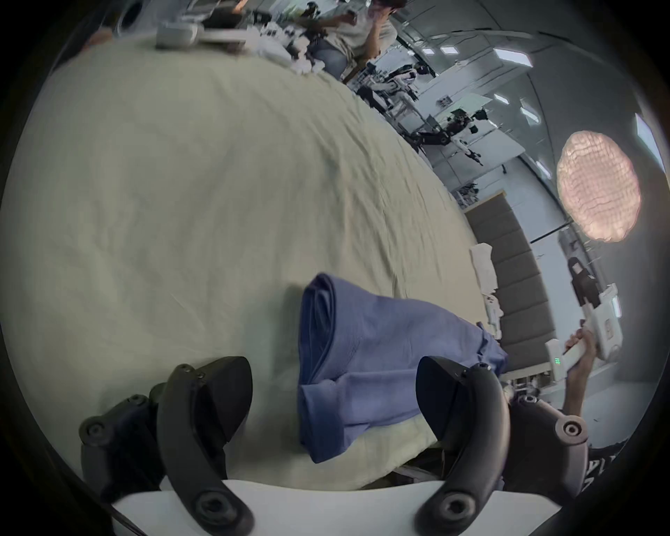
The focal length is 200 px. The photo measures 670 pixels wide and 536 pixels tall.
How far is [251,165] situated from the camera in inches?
6.10

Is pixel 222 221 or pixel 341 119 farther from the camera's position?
pixel 341 119

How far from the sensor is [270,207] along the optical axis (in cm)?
15.3

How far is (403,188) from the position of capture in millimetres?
413

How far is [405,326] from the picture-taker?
0.549ft

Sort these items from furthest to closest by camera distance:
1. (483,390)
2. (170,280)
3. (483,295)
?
1. (483,295)
2. (170,280)
3. (483,390)

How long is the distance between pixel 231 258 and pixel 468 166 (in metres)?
3.55

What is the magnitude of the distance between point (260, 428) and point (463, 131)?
3.04 meters

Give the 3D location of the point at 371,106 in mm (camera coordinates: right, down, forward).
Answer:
(669, -3023, 2834)

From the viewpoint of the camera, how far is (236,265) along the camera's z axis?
0.385 ft

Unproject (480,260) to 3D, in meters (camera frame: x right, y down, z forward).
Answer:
(0.627, -0.036, 0.709)

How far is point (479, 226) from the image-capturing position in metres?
1.10

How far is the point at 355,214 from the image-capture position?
23.0 cm

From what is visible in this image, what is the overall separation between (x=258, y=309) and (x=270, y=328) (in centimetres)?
1.4

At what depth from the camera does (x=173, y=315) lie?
0.266 feet

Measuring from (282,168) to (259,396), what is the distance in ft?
0.64

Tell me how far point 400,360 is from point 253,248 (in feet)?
0.48

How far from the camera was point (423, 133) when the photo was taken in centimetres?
215.9

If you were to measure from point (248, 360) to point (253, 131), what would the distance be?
0.724 ft

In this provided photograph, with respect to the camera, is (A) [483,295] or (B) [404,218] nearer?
(B) [404,218]

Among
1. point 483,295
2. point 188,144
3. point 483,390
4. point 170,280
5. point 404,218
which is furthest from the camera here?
point 483,295

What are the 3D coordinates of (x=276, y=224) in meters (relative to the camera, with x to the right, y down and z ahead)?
(-0.047, -0.035, 0.150)
